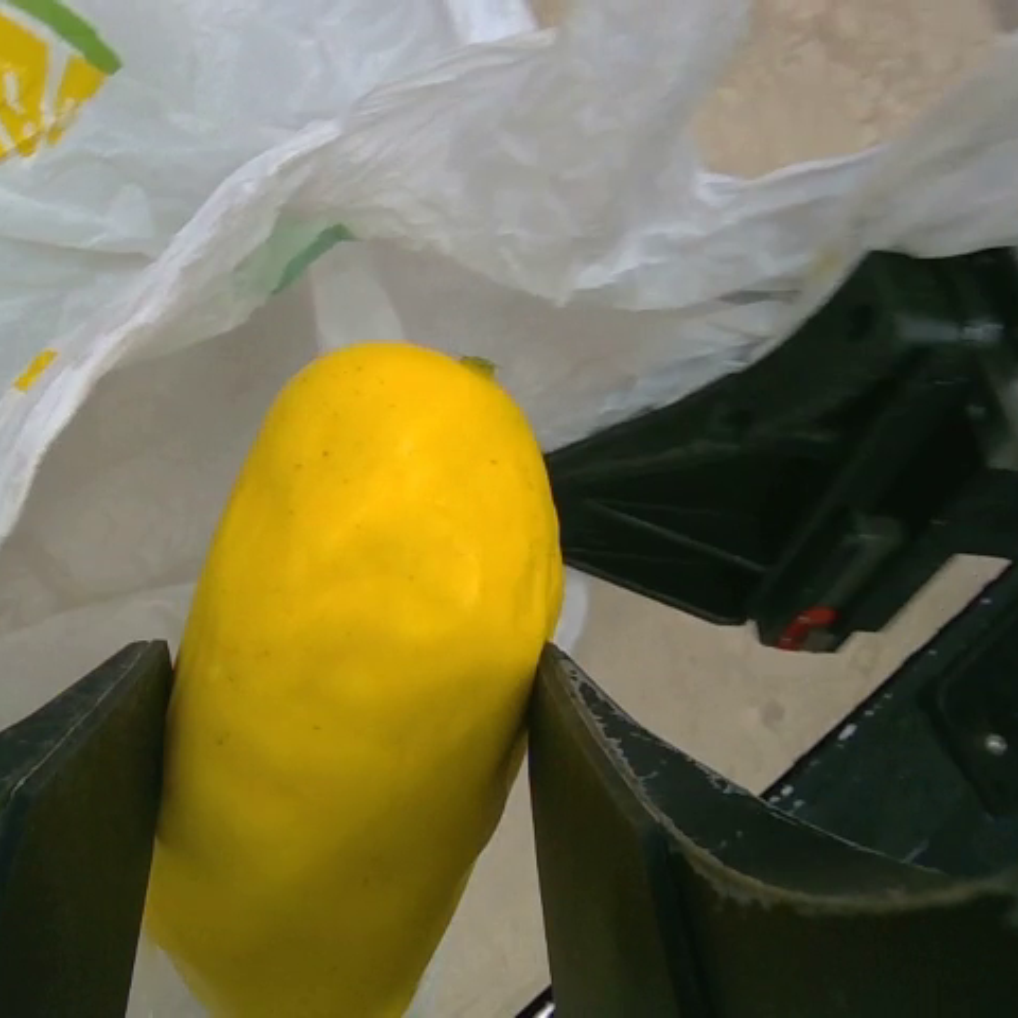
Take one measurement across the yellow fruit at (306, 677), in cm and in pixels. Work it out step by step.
Actual span ≈ 5.0 cm
Endpoints: (181, 646), (520, 732)
Span in pixels = √((520 − 181)² + (732 − 646)²) = 350 px
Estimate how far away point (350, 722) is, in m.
0.119
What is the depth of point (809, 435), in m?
0.180
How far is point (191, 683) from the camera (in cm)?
12.7
